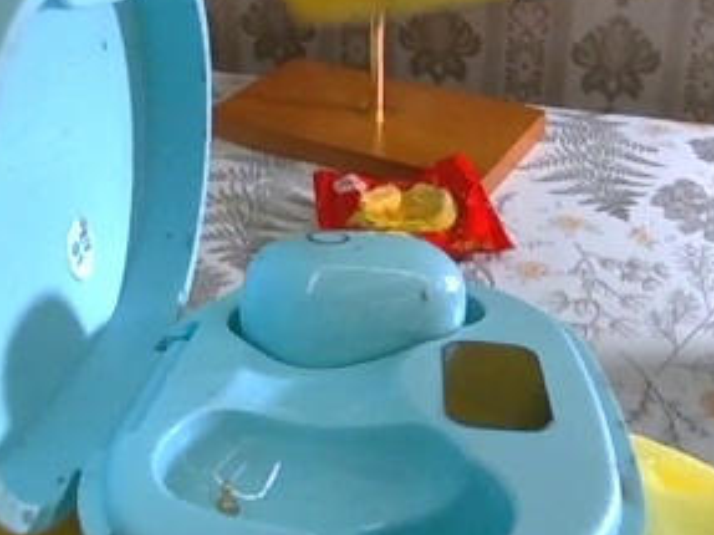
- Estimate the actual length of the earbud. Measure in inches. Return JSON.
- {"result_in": 0.8}
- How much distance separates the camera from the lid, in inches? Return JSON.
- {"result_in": 2.9}
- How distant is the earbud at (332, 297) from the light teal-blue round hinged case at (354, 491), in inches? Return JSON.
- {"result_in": 0.7}
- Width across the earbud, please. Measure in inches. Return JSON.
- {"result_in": 0.5}
